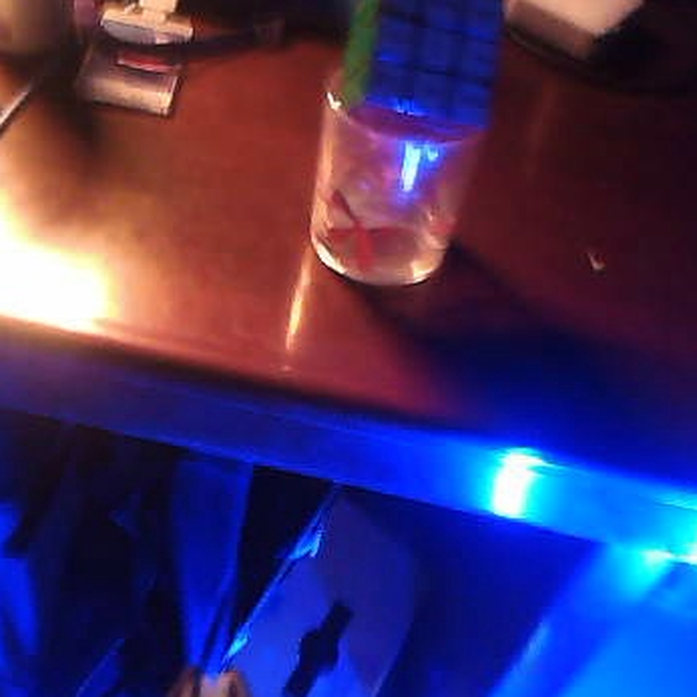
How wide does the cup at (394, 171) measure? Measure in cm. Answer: Around 7.4 cm
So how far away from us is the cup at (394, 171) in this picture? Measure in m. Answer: Around 0.431 m
